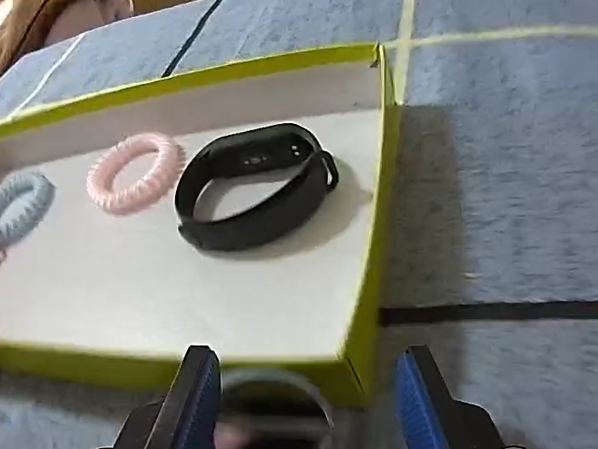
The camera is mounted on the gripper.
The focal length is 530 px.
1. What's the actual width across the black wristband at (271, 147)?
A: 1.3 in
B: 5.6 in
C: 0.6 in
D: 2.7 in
D
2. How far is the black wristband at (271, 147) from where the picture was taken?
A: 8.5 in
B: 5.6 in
A
